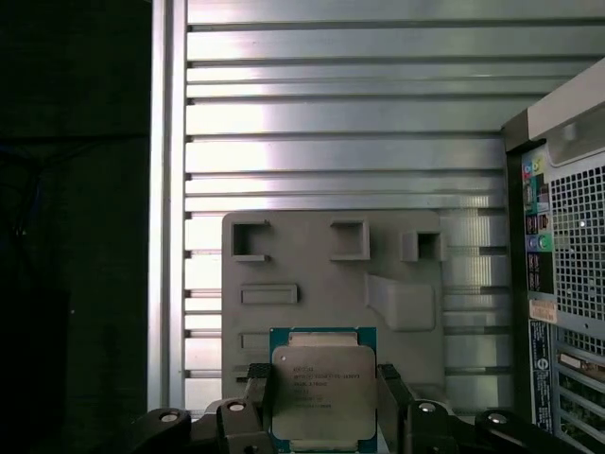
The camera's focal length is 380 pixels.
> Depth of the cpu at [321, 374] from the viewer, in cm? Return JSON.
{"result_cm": 15.1}
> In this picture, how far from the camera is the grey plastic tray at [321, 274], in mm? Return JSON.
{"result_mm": 371}
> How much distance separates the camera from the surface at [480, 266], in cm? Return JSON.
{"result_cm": 37.6}
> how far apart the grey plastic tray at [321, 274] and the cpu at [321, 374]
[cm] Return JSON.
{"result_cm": 22.1}
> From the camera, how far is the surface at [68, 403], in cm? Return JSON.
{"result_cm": 117.5}
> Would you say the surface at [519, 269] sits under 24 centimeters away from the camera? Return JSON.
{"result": false}
